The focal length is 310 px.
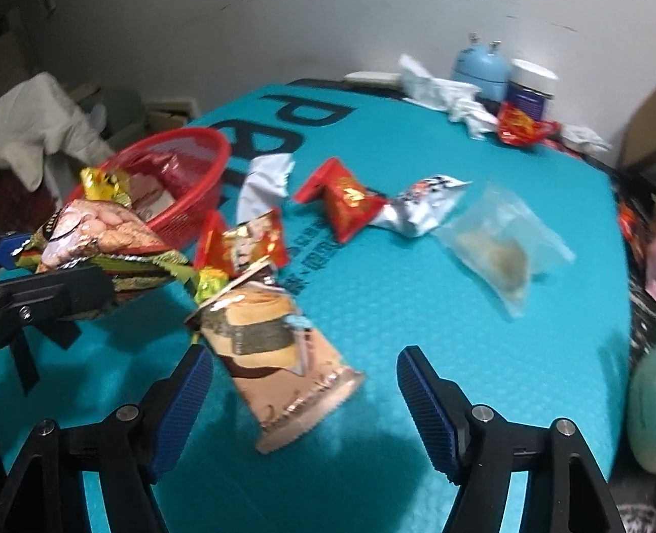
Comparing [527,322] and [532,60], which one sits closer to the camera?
[527,322]

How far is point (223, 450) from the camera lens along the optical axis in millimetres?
143

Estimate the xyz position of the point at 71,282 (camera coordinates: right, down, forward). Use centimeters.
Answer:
(-9.5, 0.6, 8.7)

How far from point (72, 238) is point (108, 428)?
0.07 meters

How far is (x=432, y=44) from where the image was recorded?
38.8 cm

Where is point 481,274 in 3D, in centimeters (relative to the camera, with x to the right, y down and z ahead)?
(10.8, 0.5, 20.0)

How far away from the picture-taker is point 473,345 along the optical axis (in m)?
0.17

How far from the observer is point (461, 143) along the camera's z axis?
32.2 cm

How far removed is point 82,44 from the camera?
88.1 centimetres

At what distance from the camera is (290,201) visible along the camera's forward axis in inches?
10.76

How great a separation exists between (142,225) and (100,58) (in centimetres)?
154.5

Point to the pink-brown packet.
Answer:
(282, 361)

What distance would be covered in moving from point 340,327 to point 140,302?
0.506ft

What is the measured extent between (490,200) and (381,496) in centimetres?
19.7

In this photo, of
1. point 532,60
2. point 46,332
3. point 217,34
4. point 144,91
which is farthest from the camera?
point 144,91

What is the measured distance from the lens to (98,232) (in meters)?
0.10

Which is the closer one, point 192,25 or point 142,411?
point 142,411

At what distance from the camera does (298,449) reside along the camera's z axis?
143 mm
